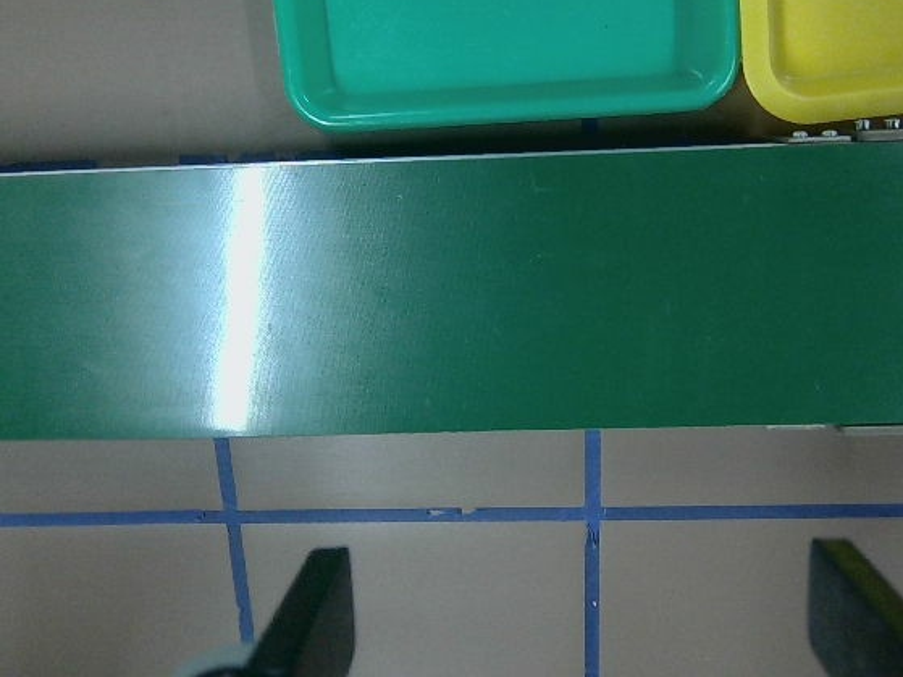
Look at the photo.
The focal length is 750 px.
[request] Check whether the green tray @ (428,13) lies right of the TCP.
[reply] No.
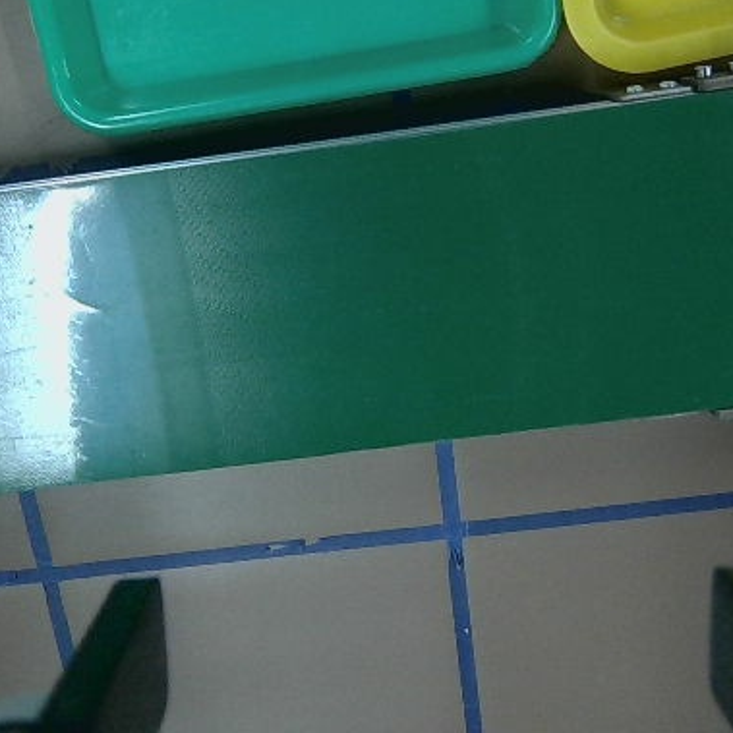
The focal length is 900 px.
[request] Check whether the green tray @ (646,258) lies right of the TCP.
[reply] Yes.
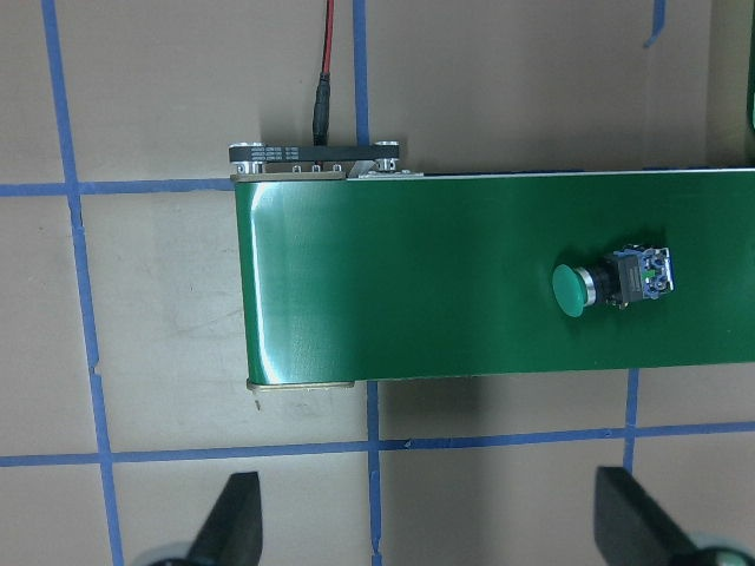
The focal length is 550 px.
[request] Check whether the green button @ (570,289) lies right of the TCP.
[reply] Yes.
